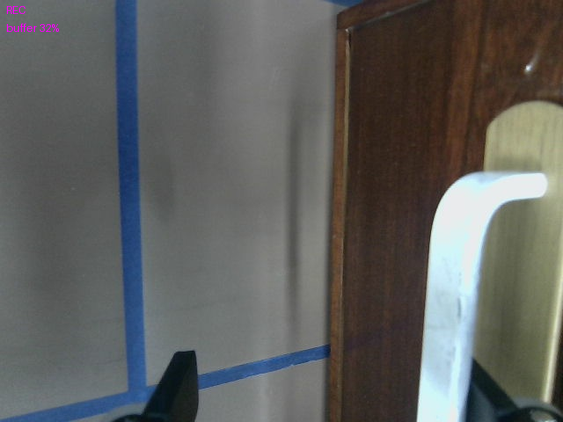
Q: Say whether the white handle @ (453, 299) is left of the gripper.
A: no
